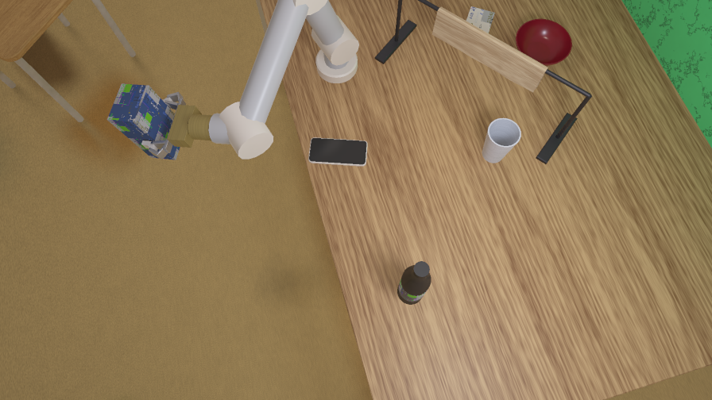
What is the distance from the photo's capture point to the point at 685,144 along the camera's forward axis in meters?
1.281

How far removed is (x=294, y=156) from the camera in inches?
82.50

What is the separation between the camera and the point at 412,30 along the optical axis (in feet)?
4.608

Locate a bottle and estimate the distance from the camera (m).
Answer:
(414, 283), 0.987 m

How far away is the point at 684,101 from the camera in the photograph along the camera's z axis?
1.322m

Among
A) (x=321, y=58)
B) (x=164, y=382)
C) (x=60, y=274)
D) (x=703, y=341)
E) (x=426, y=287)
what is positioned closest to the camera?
(x=426, y=287)

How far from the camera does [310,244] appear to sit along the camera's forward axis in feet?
6.428

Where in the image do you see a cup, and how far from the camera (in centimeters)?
[501,136], 124.2 centimeters

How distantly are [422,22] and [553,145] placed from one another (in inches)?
19.95

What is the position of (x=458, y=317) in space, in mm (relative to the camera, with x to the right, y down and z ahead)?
(231, 265, 1132)

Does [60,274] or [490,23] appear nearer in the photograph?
[490,23]

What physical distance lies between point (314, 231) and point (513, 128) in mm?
999

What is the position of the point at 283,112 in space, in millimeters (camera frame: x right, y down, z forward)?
(-316, -381, 2172)

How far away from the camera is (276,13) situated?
102.7 cm

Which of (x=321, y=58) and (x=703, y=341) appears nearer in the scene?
(x=703, y=341)

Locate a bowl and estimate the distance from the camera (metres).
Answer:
(543, 41), 1.392 metres

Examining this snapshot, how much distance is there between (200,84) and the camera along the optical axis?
7.303ft

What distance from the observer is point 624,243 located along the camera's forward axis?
3.903 feet

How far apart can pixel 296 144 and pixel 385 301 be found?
1.125 metres

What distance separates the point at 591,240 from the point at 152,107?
105.1cm

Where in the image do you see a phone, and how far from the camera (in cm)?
(338, 151), 127.3 cm
